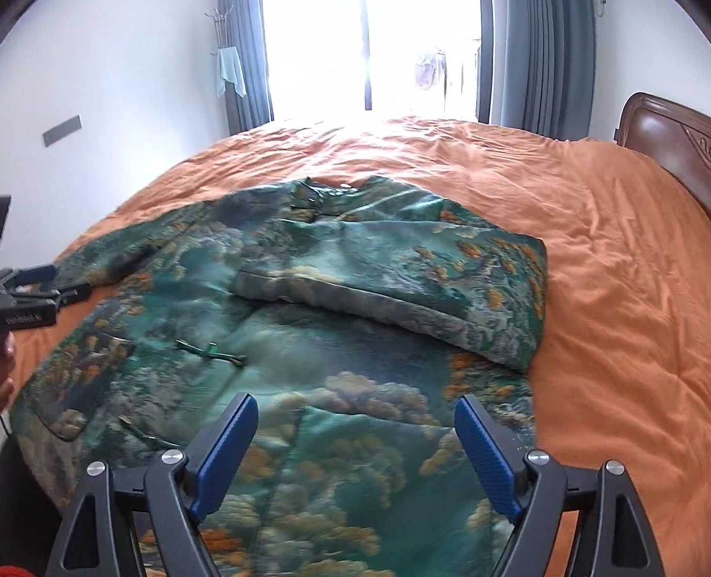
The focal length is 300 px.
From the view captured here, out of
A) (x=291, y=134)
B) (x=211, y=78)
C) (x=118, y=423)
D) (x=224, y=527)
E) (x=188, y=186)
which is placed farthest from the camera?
(x=211, y=78)

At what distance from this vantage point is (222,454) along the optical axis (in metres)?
0.07

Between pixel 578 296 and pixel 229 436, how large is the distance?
1.282 ft

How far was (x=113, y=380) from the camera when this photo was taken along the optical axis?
20.2cm

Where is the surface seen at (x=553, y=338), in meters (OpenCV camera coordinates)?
(0.209, 0.048, 0.258)

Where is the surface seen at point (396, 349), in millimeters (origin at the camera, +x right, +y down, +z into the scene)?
(33, 50, 236)

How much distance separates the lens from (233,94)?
1.94 meters

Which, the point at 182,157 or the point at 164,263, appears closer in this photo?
the point at 164,263

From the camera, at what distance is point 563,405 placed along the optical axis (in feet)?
0.64

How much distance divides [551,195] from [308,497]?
2.349ft

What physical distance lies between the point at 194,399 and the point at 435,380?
0.19 m

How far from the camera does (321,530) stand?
0.401 feet

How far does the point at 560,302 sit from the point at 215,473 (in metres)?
0.37

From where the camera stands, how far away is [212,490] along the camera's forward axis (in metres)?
0.06

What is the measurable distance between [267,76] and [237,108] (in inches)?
16.50

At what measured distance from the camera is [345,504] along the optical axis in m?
0.14

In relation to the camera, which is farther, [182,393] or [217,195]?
[217,195]

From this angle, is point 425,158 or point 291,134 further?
point 291,134

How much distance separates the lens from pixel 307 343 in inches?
9.23

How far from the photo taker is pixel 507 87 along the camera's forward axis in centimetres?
157.3

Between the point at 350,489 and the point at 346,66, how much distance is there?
282.1 centimetres

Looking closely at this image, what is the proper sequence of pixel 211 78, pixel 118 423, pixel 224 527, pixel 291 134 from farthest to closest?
1. pixel 211 78
2. pixel 291 134
3. pixel 118 423
4. pixel 224 527

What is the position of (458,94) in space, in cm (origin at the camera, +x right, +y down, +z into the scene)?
(91.1, -174.3, 210.4)
